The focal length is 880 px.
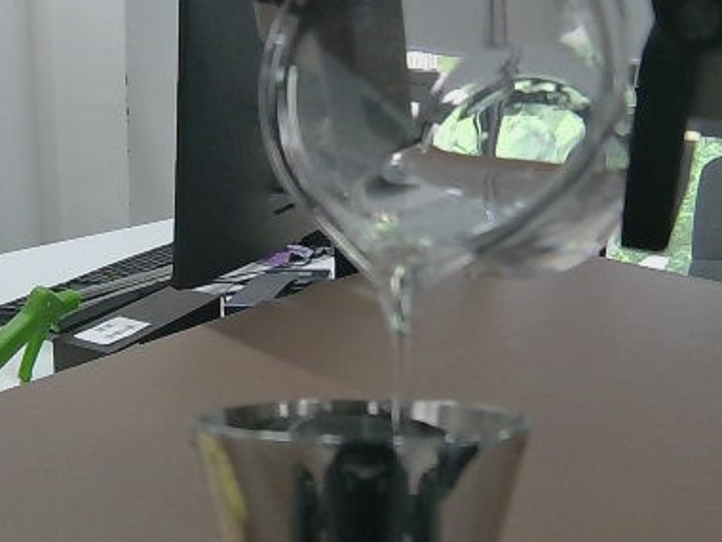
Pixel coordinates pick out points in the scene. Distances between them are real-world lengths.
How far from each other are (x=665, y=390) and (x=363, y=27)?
0.774m

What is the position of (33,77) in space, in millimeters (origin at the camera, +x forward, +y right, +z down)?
(2512, -956, -567)

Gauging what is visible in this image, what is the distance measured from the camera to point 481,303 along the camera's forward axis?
3.444 feet

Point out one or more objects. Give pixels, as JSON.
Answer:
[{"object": "tilted clear glass", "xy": [437, 191]}, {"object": "thin stream", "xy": [399, 352]}]

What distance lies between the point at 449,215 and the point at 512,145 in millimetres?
14

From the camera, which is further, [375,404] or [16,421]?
[16,421]

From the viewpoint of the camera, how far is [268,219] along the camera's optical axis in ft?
3.529

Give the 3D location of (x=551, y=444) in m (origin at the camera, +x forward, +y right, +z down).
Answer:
(0.718, 0.151, 0.137)

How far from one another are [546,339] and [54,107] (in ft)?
6.429

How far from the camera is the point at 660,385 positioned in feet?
2.774

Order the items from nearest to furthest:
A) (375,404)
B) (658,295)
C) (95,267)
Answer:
(375,404) < (658,295) < (95,267)

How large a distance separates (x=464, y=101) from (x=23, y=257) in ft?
4.787

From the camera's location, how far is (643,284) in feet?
3.785

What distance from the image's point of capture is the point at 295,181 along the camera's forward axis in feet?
0.421

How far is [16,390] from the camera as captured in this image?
29.33 inches

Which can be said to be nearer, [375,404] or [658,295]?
[375,404]

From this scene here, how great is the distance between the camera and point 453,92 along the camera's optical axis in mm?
127

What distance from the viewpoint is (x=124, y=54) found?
2289 millimetres
